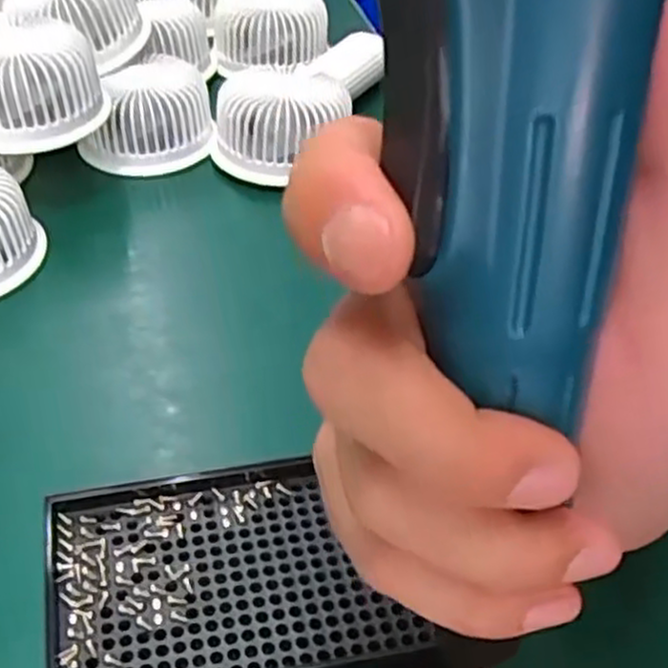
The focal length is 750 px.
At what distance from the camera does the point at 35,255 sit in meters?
0.409

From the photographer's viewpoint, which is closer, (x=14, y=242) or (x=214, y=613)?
(x=214, y=613)

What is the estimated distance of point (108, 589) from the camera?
10.11 inches

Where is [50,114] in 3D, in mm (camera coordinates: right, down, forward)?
(-155, -115, 422)

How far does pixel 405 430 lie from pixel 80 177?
15.92 inches

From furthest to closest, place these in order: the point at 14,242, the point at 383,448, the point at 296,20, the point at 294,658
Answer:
the point at 296,20
the point at 14,242
the point at 294,658
the point at 383,448

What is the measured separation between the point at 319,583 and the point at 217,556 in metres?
0.040

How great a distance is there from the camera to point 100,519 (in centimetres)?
28.0

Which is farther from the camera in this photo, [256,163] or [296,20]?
[296,20]

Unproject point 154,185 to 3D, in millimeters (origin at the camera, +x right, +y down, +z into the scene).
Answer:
(-113, -88, 482)

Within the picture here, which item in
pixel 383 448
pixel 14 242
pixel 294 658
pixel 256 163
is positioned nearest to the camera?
pixel 383 448

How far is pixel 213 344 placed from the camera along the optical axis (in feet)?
1.226

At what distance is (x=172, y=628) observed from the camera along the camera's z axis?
248 mm

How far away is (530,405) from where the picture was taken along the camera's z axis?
0.458 ft

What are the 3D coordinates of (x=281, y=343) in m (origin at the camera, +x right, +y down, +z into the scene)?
(-0.026, 0.006, 0.370)

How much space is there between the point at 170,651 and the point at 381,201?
18.7 cm

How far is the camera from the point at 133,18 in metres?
0.500

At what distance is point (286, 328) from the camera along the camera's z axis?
1.239 ft

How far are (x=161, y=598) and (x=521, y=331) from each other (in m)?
0.181

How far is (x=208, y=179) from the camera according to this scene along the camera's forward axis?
19.25 inches

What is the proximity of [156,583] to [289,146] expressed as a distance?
289 mm

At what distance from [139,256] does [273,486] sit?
18.5 cm

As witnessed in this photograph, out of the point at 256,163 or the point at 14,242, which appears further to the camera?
the point at 256,163
